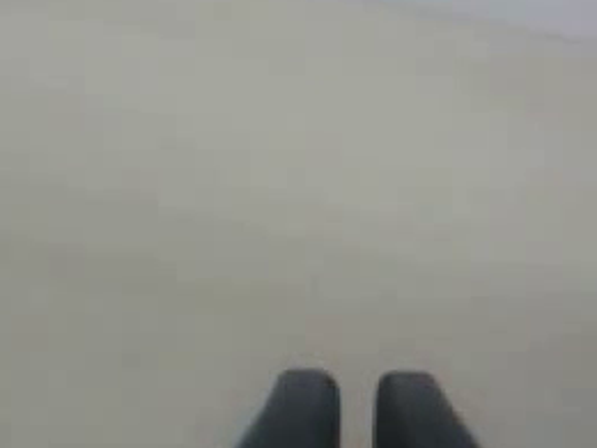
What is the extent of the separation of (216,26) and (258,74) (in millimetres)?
56

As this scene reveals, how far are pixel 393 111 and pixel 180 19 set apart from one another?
136 mm

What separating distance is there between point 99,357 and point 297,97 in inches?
8.68

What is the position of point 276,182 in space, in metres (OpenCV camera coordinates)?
(-0.010, -0.018, 0.501)

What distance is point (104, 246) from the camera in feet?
1.456

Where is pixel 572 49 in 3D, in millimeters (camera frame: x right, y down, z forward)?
(167, -106, 677)

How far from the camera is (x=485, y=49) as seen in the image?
0.660 metres

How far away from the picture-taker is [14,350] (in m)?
0.388

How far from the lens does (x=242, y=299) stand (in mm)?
428

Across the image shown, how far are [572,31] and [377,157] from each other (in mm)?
221

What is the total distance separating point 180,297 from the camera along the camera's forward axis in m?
0.424

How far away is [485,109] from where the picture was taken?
1.951ft

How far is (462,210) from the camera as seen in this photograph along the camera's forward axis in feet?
1.660

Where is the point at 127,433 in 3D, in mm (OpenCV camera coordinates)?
(-54, 66, 365)

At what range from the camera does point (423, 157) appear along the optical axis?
0.540 meters

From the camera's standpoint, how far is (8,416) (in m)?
0.363

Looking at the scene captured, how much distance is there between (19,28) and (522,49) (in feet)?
0.946

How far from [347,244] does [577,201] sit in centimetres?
12.6
